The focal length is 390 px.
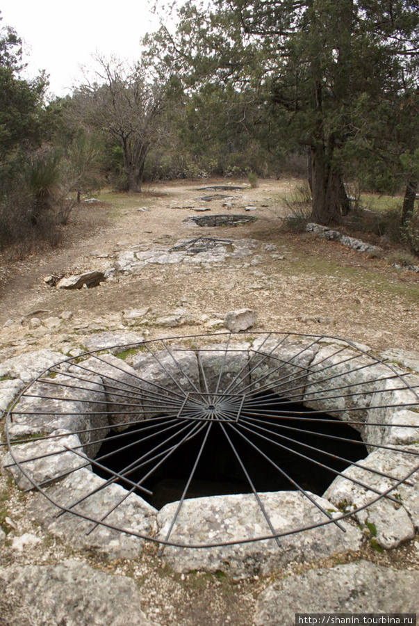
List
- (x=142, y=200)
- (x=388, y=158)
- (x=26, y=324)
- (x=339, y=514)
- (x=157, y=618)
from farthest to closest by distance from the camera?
1. (x=142, y=200)
2. (x=388, y=158)
3. (x=26, y=324)
4. (x=339, y=514)
5. (x=157, y=618)

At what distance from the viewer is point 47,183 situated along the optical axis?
8.41 m

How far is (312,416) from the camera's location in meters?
3.19

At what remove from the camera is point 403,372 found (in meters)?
2.79

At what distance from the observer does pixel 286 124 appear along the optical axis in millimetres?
7500

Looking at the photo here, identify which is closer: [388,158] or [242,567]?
[242,567]

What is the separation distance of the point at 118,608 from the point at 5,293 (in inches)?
198

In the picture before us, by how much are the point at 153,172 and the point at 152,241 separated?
14.8m

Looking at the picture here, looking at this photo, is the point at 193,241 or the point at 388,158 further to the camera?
the point at 193,241

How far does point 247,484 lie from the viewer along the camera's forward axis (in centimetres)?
268

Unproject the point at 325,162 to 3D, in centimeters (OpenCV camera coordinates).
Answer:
(235, -305, 786)

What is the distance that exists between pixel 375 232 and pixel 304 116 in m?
2.81

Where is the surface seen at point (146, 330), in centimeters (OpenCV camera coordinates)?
(-62, 17, 385)

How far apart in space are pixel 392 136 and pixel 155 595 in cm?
733

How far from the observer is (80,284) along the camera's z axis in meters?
5.72

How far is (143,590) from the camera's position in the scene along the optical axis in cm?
142

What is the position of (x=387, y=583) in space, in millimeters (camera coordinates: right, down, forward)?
(651, 988, 1417)

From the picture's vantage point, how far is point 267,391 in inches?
135

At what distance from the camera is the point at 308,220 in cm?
891

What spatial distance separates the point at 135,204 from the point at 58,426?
13210 mm

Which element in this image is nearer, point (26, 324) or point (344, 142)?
point (26, 324)

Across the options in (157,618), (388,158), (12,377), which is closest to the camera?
(157,618)

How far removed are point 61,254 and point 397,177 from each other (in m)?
6.33
